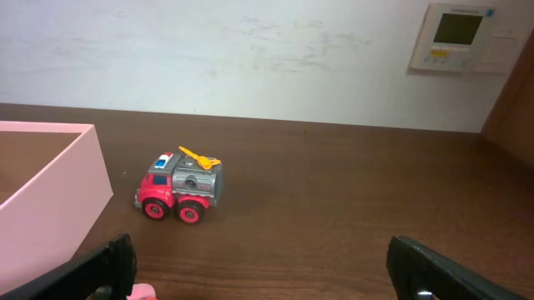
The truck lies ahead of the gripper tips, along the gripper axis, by 19 centimetres.
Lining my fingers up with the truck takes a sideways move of 10 centimetres to the left.
